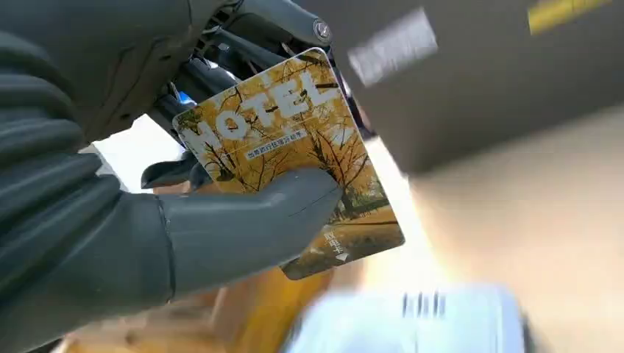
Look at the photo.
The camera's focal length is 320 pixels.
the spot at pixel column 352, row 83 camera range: 29.4 cm.
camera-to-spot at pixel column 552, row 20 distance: 23.7 cm.
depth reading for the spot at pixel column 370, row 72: 28.6 cm.
